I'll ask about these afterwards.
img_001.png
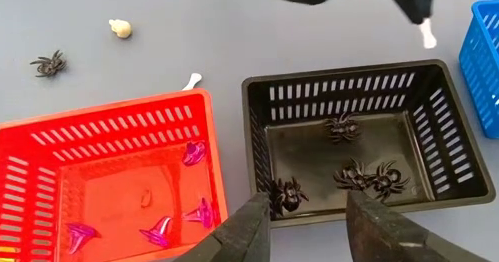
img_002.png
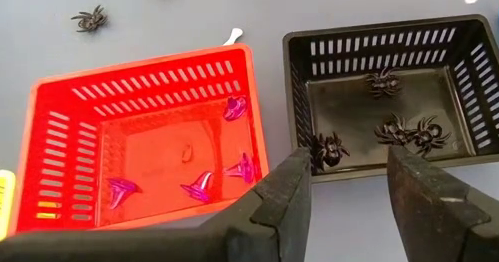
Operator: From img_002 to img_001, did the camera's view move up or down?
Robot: up
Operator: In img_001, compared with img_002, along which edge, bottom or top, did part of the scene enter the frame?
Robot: top
